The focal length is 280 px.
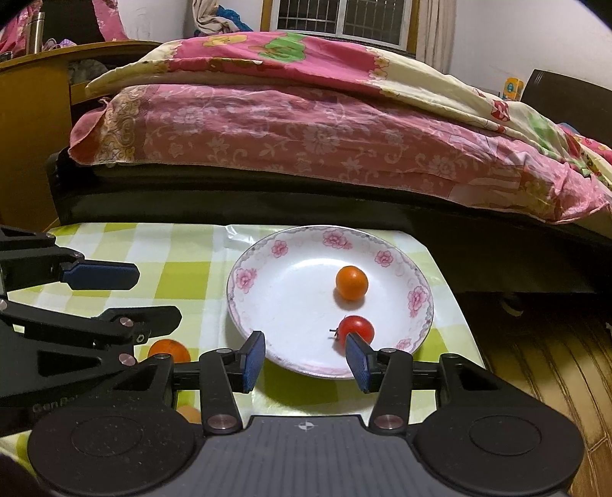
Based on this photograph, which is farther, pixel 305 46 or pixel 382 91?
pixel 305 46

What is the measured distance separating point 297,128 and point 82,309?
311mm

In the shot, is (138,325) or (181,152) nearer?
(138,325)

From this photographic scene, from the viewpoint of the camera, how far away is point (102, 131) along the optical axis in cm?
29.4

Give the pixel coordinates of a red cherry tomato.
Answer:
(356, 329)

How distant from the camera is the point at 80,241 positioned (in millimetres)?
301

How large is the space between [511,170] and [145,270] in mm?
500

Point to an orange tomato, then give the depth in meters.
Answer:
(352, 283), 0.255 meters

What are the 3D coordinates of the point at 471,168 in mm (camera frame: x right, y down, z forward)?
(222, -112, 326)

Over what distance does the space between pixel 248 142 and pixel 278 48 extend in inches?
7.69

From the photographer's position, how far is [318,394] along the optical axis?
19.4 centimetres

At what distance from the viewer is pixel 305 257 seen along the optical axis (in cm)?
30.2

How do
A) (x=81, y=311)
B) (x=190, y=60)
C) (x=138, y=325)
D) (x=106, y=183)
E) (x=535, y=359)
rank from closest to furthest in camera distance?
1. (x=138, y=325)
2. (x=81, y=311)
3. (x=190, y=60)
4. (x=106, y=183)
5. (x=535, y=359)

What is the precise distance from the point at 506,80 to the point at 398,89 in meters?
2.450

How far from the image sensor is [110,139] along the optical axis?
0.296 meters

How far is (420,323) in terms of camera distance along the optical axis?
0.218 metres

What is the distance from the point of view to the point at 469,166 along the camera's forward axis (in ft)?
1.065

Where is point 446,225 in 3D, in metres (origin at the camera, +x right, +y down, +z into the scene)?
(0.197, -0.035, 0.366)

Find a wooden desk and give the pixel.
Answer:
(34, 126)

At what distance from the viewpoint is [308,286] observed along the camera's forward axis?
0.277 m
